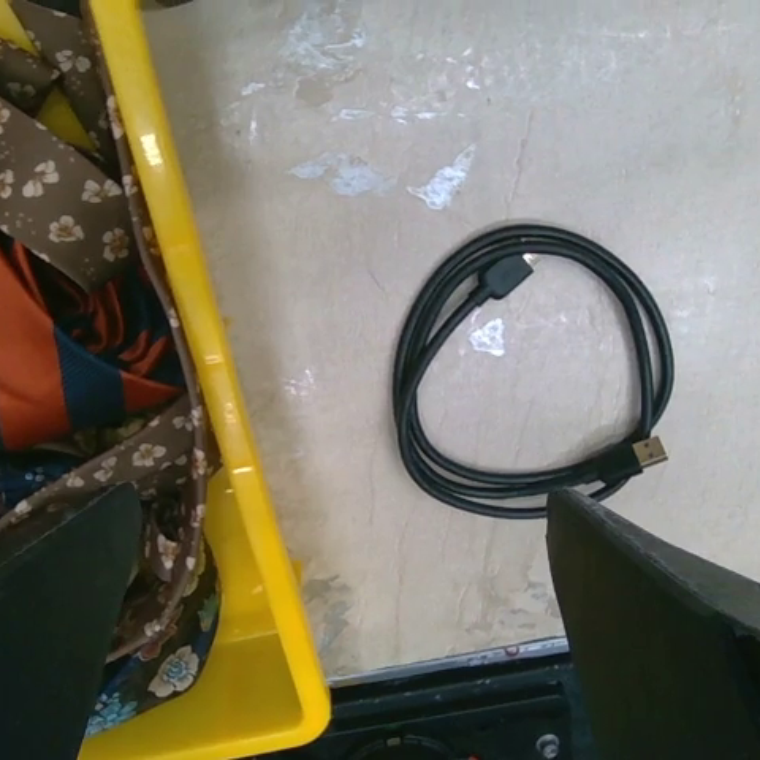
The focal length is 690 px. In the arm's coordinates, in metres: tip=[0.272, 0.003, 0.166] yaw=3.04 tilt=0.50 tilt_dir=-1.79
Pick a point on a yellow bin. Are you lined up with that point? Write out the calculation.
Yellow bin: pixel (205, 398)
Where the gripper would land: (331, 313)
Gap right in the image ≈ -0.046 m
Gap up in the image ≈ -0.014 m
Image right, in the arm's axes = (cos(yaw), sin(yaw)) = (cos(3.04), sin(3.04)) = (-0.995, 0.101)
Image up, in the arm's axes = (-sin(yaw), cos(yaw)) = (-0.101, -0.995)
Move = gap right × image right + gap up × image up = -0.046 × (-0.995, 0.101) + (-0.014) × (-0.101, -0.995) = (0.047, 0.009) m
Goal = tip + move = (0.272, 0.003) + (0.047, 0.009) = (0.319, 0.012) m
Distance to move = √(0.047² + 0.009²) = 0.048 m
Lined up (within 0.02 m)? 0.048 ≥ 0.02, so no
